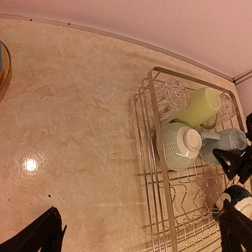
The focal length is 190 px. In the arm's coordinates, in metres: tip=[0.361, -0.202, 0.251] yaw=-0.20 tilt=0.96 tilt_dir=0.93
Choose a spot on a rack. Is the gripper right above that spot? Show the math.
Rack: at (152, 158)
Going straight down, the gripper lands at: (66, 202)
Gap right in the picture ≈ 0.182 m
Gap up in the picture ≈ 0.098 m
Picture right, in the arm's axes = (cos(yaw), sin(yaw)) = (cos(-0.20), sin(-0.20)) = (0.980, -0.199)
Picture up, in the arm's axes = (-sin(yaw), cos(yaw)) = (0.199, 0.980)
Move = gap right × picture right + gap up × picture up = 0.182 × (0.980, -0.199) + 0.098 × (0.199, 0.980) = (0.198, 0.060) m
New position = tip + move = (0.361, -0.202) + (0.198, 0.060) = (0.559, -0.142) m
Distance to move = √(0.198² + 0.060²) = 0.207 m
Lined up (within 0.02 m)? 0.207 ≥ 0.02, so no
